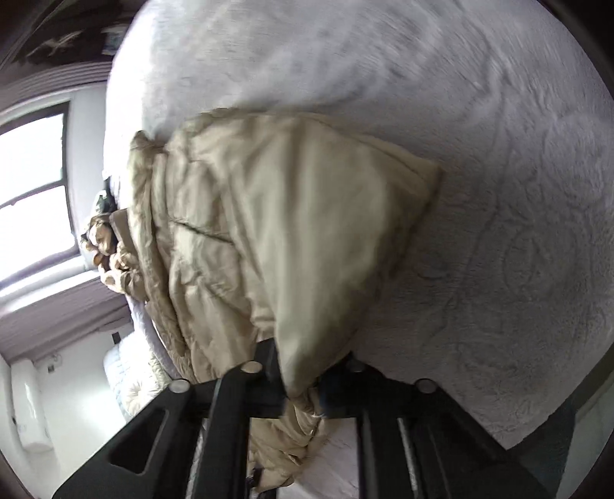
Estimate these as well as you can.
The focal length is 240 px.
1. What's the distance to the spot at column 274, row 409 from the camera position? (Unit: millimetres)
Roughly 69 mm
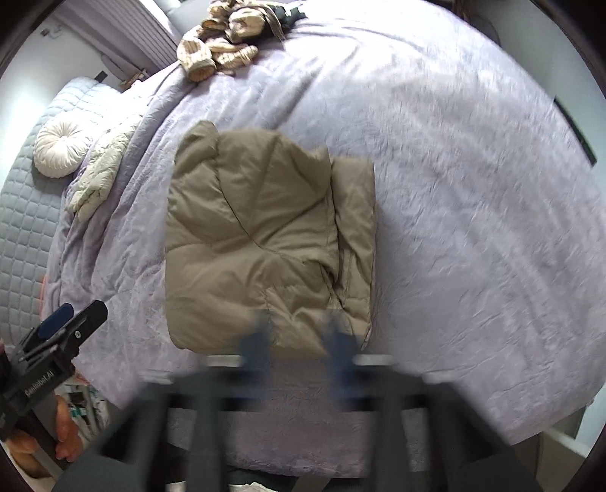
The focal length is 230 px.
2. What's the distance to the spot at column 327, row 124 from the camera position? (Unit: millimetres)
Roughly 389 mm
